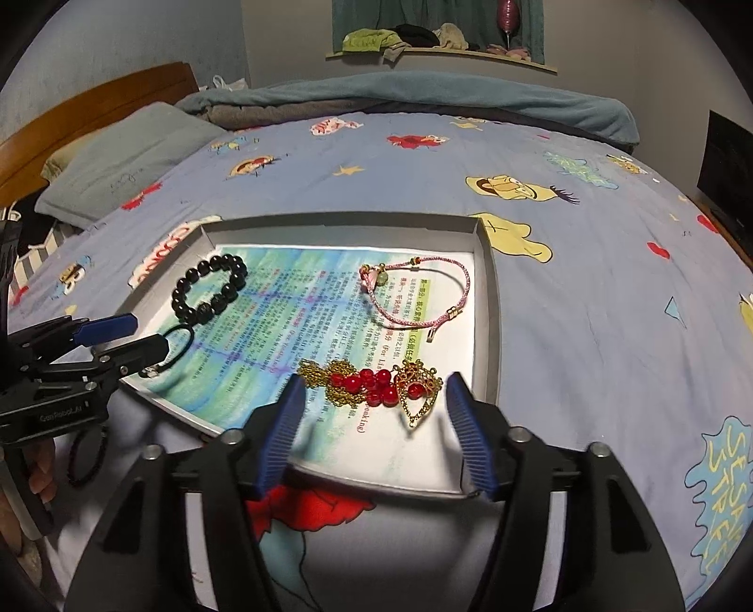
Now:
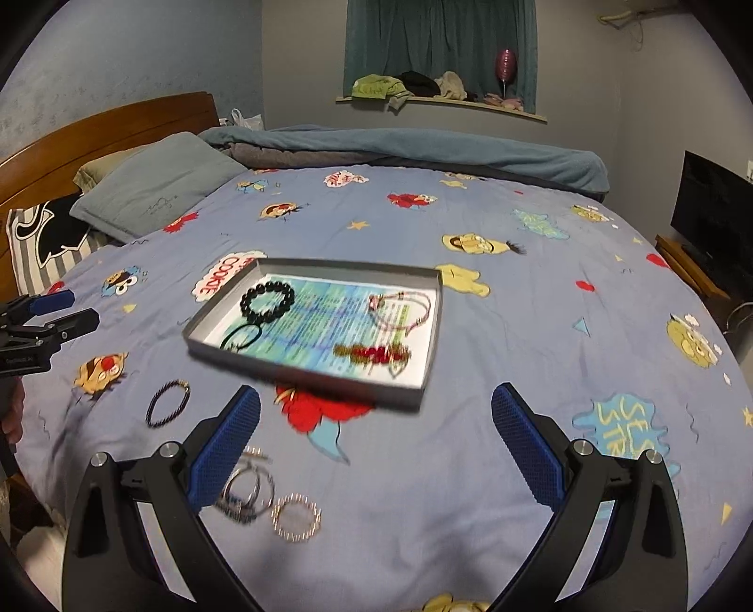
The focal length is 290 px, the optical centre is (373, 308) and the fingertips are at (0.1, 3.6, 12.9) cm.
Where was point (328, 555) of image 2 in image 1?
out of view
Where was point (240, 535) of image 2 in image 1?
out of view
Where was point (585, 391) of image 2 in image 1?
[697, 426]
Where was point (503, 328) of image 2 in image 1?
[586, 316]
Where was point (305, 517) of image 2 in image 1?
out of view
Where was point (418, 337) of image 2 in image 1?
[452, 343]
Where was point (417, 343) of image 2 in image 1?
[451, 357]
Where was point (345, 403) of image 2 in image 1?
[315, 495]
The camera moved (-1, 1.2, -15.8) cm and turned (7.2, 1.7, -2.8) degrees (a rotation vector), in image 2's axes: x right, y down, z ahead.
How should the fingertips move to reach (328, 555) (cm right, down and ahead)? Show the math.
In image 1: out of view, so can't triangulate
Estimated depth ≈ 14.7 cm
Right of the camera ≈ -3.2 cm
Down from the camera ≈ 17.4 cm
Offset = (right, down, depth) − fingertips = (-3.2, 17.4, 14.7) − (0.1, 3.6, 12.9) = (-3.3, 13.8, 1.8) cm
Is that point where the fingertips would close? no
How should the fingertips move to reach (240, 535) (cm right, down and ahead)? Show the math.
In image 1: out of view, so can't triangulate
Estimated depth ≈ 15.6 cm
Right of the camera ≈ -10.3 cm
Down from the camera ≈ 17.6 cm
Offset = (right, down, depth) − fingertips = (-10.3, 17.6, 15.6) − (0.1, 3.6, 12.9) = (-10.4, 14.0, 2.7) cm
Is that point where the fingertips would close? no
